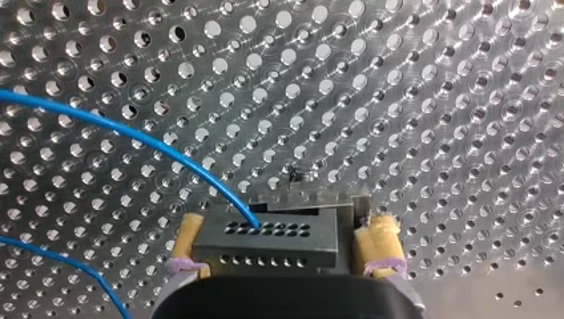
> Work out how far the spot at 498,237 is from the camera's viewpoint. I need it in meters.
~0.29 meters
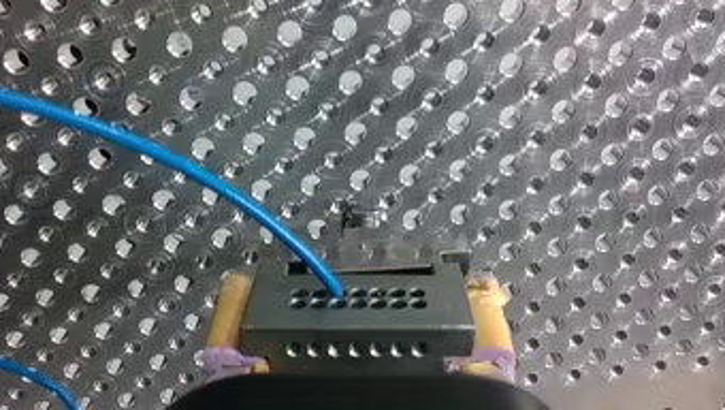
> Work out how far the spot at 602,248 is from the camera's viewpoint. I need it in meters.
~0.28 meters
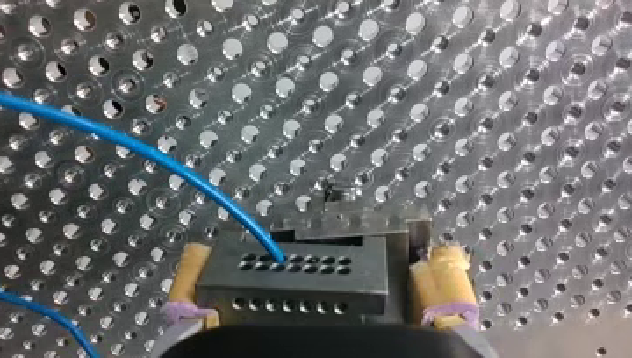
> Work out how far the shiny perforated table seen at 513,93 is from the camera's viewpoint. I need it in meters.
~0.25 meters
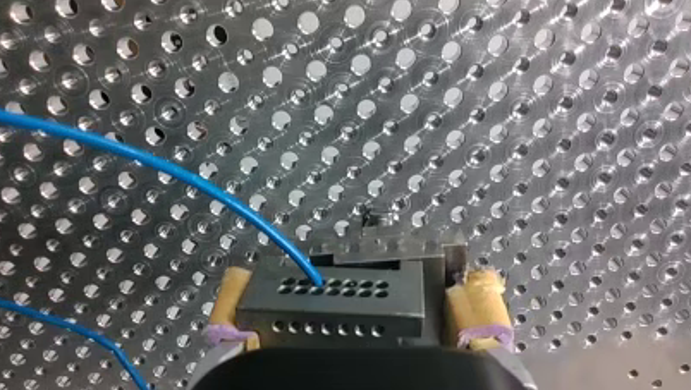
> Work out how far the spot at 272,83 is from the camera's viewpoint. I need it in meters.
~0.24 meters
